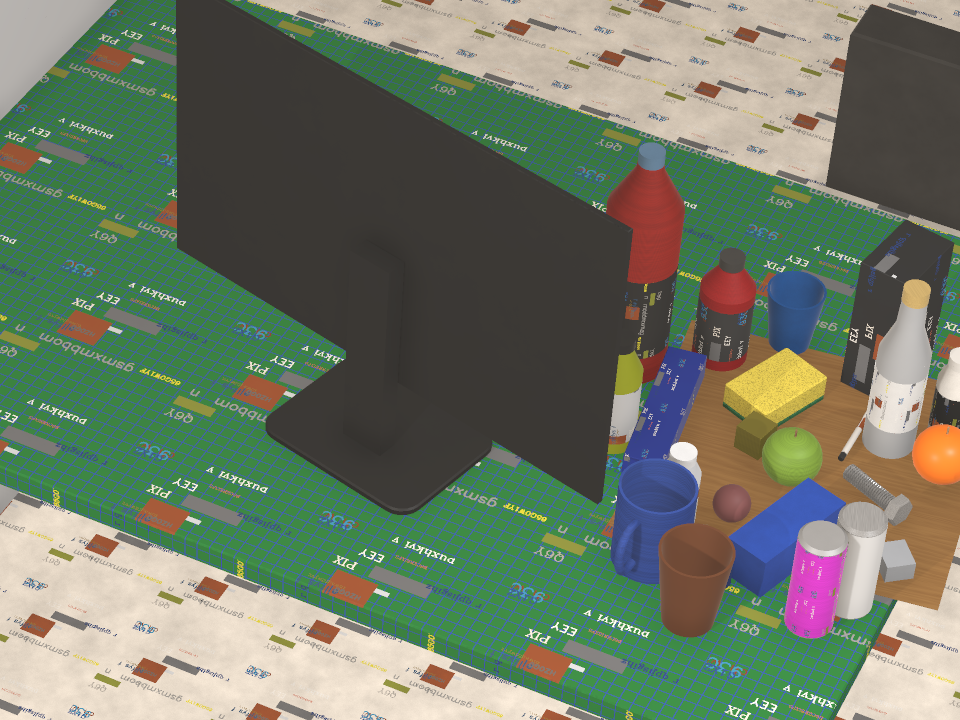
How much distance separates the camera from the box located at <666, 406> in feet? Roughly is fine.

13 feet.

the block located at <779, 535> further than 5 feet from cam

Yes.

What's the distance between the bolt located at <879, 495> and the point at <816, 170> in feet? Roughly is fine.

5 feet.

Where along the depth axis is the bolt located at <879, 495>, counting from the camera in feet? Roughly is fine.

12 feet.

depth from camera for the monitor located at <397, 267>
[feet] Roughly is fine.

12 feet.

What depth does the camera see the point at <405, 552> at in feet? Roughly is fine.

12 feet.

